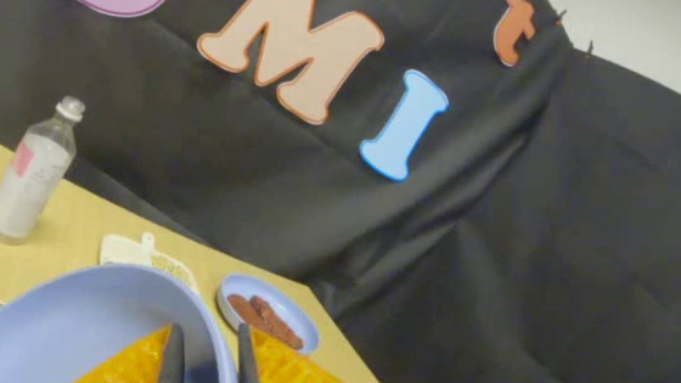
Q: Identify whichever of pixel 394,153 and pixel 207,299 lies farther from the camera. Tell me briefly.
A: Pixel 394,153 sits farther back.
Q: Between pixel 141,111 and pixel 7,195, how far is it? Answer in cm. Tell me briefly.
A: The distance is about 39.5 centimeters.
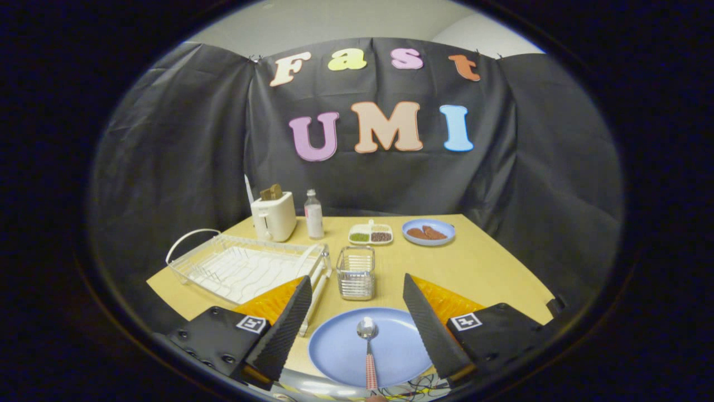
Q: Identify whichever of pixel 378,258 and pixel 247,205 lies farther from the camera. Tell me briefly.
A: Pixel 247,205 sits farther back.
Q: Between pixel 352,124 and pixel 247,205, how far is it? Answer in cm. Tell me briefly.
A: The distance is about 83.5 centimeters.
